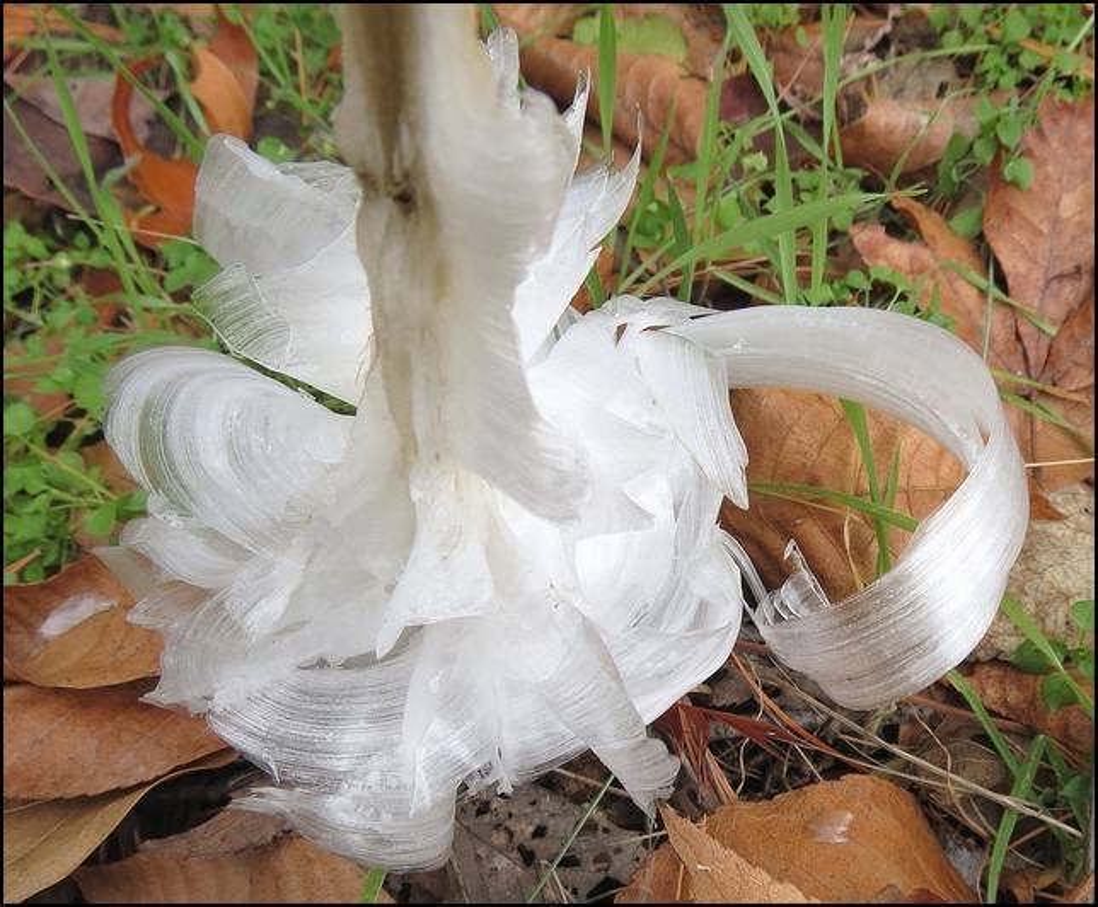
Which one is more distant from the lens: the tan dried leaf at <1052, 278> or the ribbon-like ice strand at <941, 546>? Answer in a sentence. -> It's the tan dried leaf.
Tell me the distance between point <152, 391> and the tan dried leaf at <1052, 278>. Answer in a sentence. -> I'd say 16.1 centimetres.
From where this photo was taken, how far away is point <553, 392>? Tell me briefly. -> Roughly 20.2 centimetres from the viewpoint.
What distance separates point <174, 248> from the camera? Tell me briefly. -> Somewhere near 31.9 centimetres.
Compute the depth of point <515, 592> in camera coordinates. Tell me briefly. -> About 20.0 centimetres.
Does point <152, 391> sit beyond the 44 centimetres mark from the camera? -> no
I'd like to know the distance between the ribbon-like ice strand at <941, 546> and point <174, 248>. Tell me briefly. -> Straight line: 17.4 centimetres.
